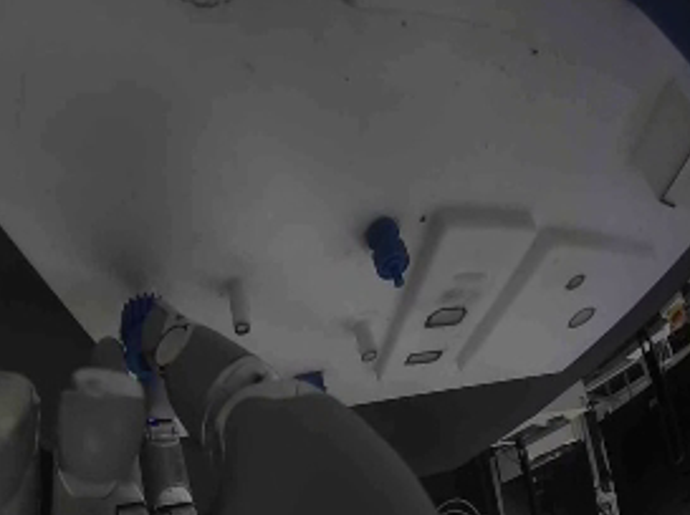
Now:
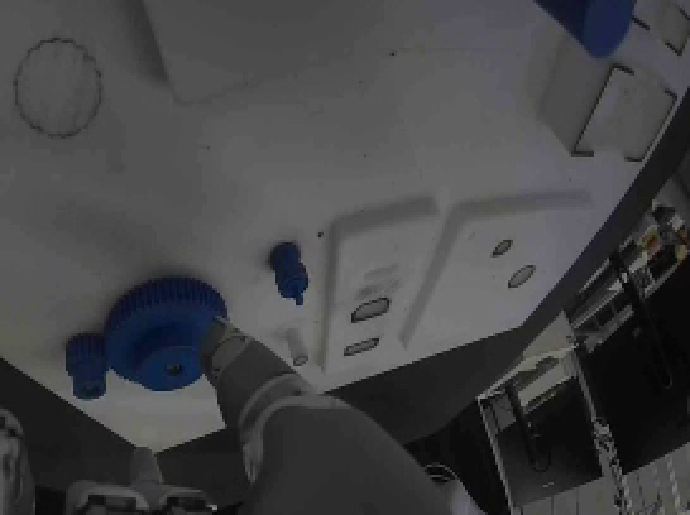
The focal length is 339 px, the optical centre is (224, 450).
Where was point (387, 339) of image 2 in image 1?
[448, 355]
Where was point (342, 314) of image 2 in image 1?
[419, 315]
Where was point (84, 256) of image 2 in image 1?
[177, 167]
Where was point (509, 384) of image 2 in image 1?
[519, 437]
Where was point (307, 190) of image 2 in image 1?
[425, 166]
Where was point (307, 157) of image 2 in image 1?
[436, 129]
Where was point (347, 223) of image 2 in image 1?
[452, 214]
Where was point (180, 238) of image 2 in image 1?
[288, 178]
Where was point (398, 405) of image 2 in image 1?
[430, 432]
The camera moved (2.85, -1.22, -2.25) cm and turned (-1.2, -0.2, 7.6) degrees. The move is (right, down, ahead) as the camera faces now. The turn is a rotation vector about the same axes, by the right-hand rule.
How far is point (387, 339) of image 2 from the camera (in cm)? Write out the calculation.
Same point in image 1: (448, 355)
Lens distortion: too large to triangulate
Estimated depth ≈ 21.9 cm
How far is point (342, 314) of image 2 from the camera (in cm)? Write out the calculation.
Same point in image 1: (419, 315)
Lens distortion: too large to triangulate
Estimated depth ≈ 17.5 cm
